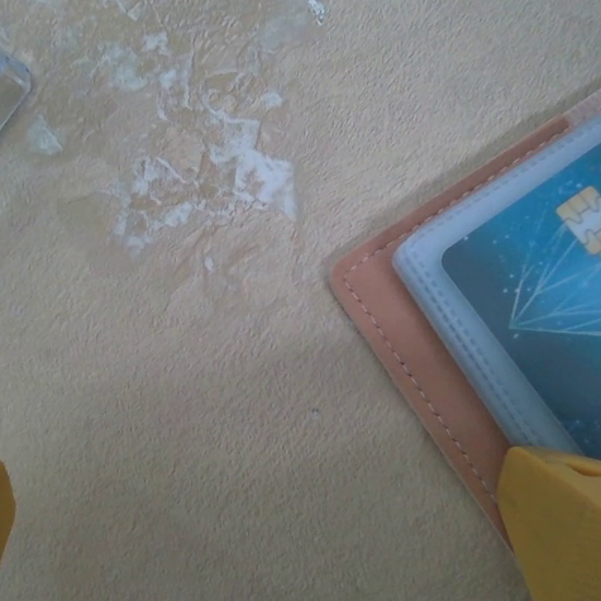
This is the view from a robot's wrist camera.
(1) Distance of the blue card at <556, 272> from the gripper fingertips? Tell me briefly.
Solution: Around 7cm, I'd say.
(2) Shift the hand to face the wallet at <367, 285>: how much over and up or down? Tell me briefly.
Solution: 2cm right and 3cm up in the tool frame.
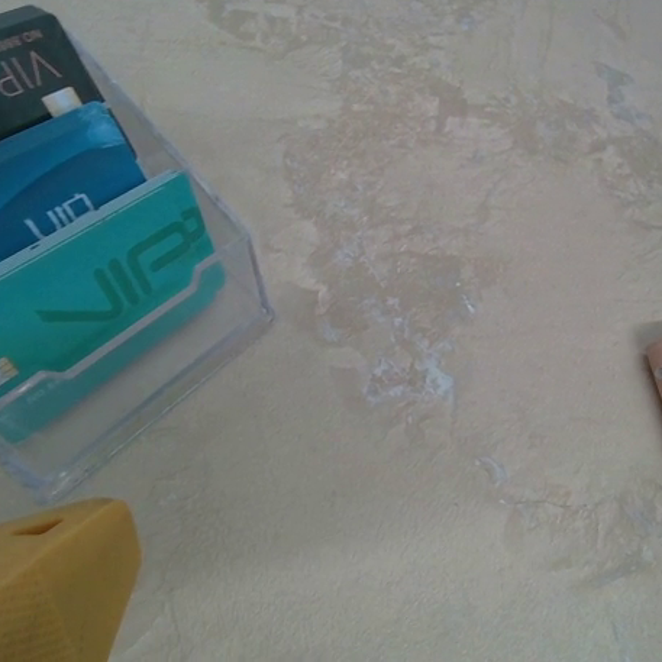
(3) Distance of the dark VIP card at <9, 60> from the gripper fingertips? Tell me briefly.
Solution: Around 20cm, I'd say.
